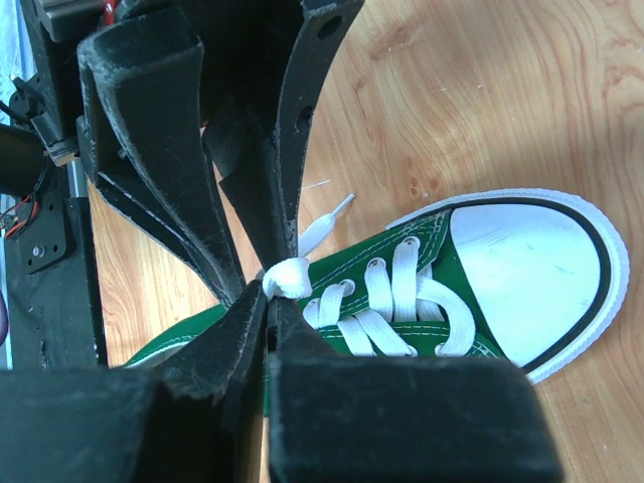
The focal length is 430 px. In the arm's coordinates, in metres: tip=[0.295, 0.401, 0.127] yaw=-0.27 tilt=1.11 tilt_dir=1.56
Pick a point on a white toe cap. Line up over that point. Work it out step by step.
White toe cap: pixel (527, 251)
Where the gripper would land: (330, 295)
Offset right in the picture ~ 0.081 m
Offset up in the picture ~ 0.015 m
Picture right, in the arm's axes = (cos(yaw), sin(yaw)) = (cos(-0.27), sin(-0.27)) = (0.964, -0.267)
Picture up, in the arm's axes = (-sin(yaw), cos(yaw)) = (0.267, 0.964)
Move = offset right * picture right + offset up * picture up = 0.081 * (0.964, -0.267) + 0.015 * (0.267, 0.964) = (0.082, -0.007) m
Target = tip + move = (0.295, 0.401) + (0.082, -0.007) = (0.377, 0.394) m
Length of the move = sqrt(0.082**2 + (-0.007)**2) = 0.082 m
Lined up already (within 0.02 m)? 0.082 >= 0.02, so no
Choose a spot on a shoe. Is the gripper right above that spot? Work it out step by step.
Shoe: pixel (500, 281)
Where the gripper would land: (330, 295)
Offset right in the picture ~ 0.071 m
Offset up in the picture ~ 0.004 m
Picture right, in the arm's axes = (cos(yaw), sin(yaw)) = (cos(-0.27), sin(-0.27)) = (0.964, -0.267)
Picture up, in the arm's axes = (-sin(yaw), cos(yaw)) = (0.267, 0.964)
Move = offset right * picture right + offset up * picture up = 0.071 * (0.964, -0.267) + 0.004 * (0.267, 0.964) = (0.070, -0.015) m
Target = tip + move = (0.295, 0.401) + (0.070, -0.015) = (0.365, 0.386) m
Length of the move = sqrt(0.070**2 + (-0.015)**2) = 0.072 m
Lined up (within 0.02 m)? 0.072 >= 0.02, so no
